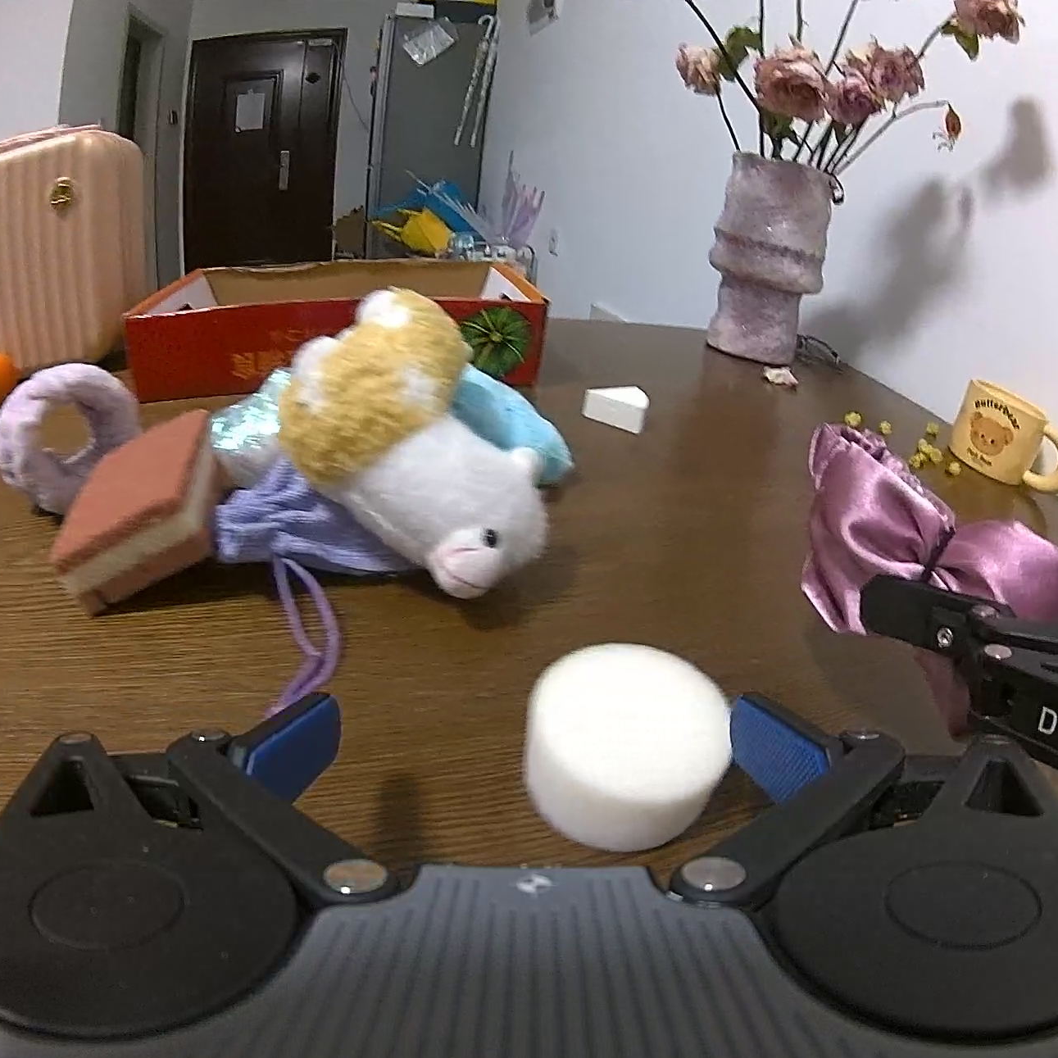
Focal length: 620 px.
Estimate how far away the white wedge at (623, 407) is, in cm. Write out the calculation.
True size ≈ 4.6 cm
Edge pixels: (583, 397), (646, 413)
Size in the image = √((646 - 583)² + (413 - 397)²) = 65 px
Distance from the camera = focal length · true size / size in the image = 620 · 4.6 / 65 = 43.9 cm
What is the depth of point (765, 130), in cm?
50.2
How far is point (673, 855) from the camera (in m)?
0.16
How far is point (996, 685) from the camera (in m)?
0.11
